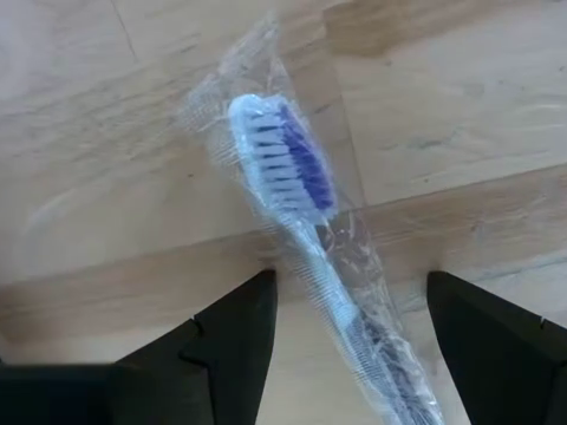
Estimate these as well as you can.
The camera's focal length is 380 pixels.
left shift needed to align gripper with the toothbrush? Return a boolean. True
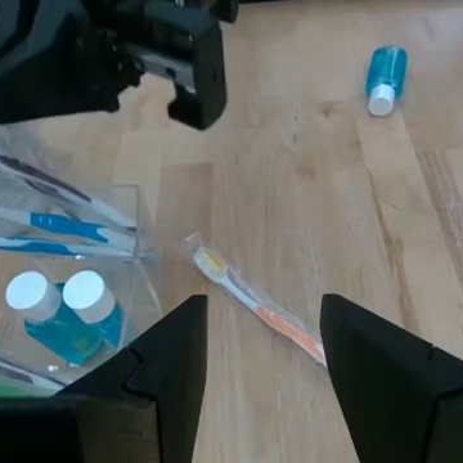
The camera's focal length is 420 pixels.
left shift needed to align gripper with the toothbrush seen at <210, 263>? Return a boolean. True
